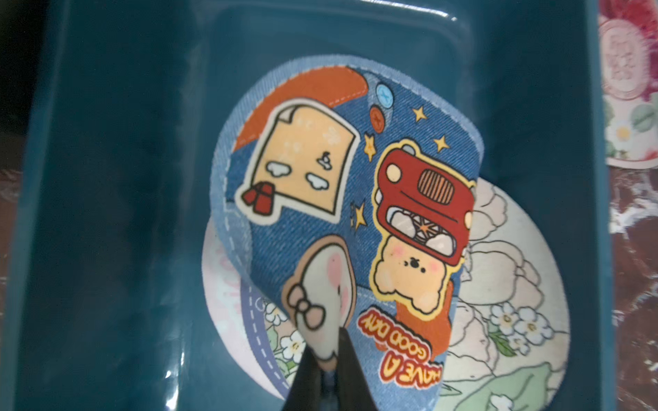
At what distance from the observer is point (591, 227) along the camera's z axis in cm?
11.1

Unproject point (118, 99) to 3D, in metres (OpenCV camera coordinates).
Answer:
(-0.105, -0.049, 0.115)

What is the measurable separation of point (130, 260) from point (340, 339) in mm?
122

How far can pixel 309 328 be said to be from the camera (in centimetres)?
7.3

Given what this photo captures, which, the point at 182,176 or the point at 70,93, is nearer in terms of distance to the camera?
the point at 70,93

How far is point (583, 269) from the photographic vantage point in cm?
11.3

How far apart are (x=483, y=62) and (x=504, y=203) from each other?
102 millimetres

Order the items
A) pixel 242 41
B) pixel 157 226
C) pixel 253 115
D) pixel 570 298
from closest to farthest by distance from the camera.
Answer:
pixel 253 115
pixel 570 298
pixel 157 226
pixel 242 41

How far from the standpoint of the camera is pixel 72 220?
9.8cm

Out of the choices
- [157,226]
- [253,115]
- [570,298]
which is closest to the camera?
[253,115]

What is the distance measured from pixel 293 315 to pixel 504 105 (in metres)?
0.182

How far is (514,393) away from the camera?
13.2 cm

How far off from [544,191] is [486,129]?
5.9cm

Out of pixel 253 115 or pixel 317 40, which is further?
pixel 317 40

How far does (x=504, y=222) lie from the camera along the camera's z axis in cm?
14.5

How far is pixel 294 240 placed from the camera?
0.262 ft

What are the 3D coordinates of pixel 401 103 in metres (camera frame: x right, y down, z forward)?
(0.040, -0.053, 0.130)

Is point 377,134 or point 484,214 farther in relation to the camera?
point 484,214

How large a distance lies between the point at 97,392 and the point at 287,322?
0.092 m

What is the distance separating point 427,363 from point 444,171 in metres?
0.094

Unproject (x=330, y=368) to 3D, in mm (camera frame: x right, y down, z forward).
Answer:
(0, 47, 72)

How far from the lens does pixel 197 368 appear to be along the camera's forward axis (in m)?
0.151

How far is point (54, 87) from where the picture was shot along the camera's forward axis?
3.53 inches
